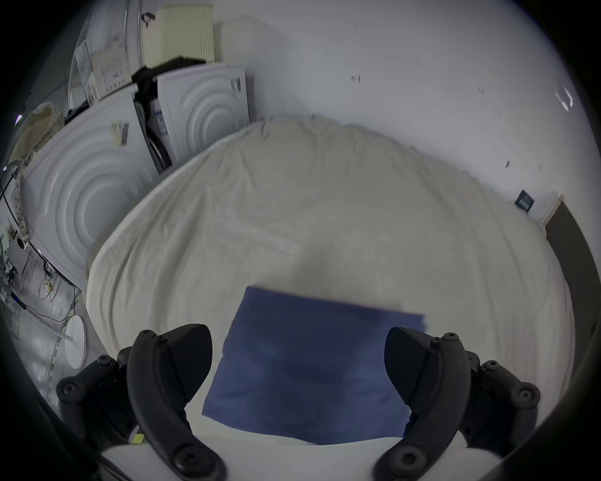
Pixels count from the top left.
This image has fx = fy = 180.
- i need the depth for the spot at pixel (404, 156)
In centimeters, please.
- roughly 55.6 centimeters
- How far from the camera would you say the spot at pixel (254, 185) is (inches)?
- roughly 15.3 inches
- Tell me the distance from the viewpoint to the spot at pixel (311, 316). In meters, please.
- roughly 0.185 meters
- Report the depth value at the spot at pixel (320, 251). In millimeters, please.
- roughly 288 millimeters
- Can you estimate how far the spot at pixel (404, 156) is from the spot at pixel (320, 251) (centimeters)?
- roughly 56.0 centimeters
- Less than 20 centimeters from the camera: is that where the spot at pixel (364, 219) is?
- no
